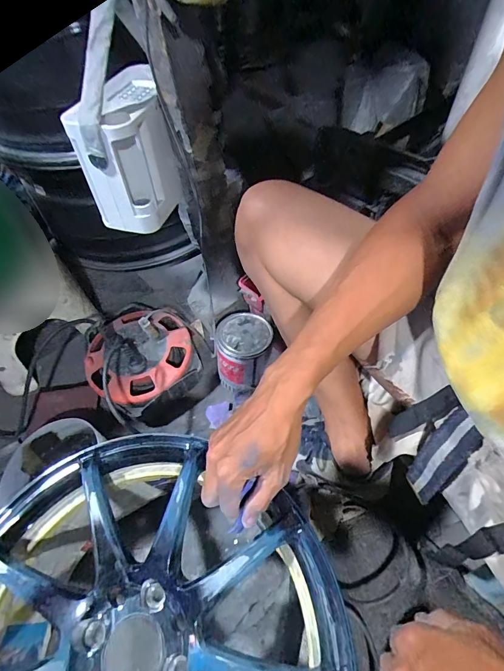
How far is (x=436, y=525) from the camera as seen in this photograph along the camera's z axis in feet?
1.893

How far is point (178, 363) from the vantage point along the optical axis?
2.285 ft

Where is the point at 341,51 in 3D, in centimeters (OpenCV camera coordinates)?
(25.1, -79.9, 100.9)

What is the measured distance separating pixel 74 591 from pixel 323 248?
1.530 feet

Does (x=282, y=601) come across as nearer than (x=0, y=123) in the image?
Yes

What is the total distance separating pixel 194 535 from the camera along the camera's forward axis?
22.55 inches

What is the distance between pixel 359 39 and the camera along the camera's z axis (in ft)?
3.303

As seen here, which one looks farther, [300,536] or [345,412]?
[345,412]

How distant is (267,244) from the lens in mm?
415

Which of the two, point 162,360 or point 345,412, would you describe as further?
point 162,360

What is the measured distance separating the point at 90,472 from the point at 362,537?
410 millimetres

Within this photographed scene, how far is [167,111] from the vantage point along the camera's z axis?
0.459m

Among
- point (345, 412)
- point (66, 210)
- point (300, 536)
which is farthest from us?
point (66, 210)

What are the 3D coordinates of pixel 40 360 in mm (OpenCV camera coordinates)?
(-412, 49, 701)

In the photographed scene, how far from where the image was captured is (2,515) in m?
0.423

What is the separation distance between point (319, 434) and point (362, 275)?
0.972 feet

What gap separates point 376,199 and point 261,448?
499 mm

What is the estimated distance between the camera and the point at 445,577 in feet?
1.685

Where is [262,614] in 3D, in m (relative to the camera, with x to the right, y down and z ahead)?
(0.015, 0.396, 0.510)

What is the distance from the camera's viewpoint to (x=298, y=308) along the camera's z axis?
0.455 m

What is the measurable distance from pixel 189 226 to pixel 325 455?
54.6cm

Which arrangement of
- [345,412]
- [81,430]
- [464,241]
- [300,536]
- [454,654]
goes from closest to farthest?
[454,654], [464,241], [300,536], [345,412], [81,430]

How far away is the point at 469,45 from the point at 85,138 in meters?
1.113
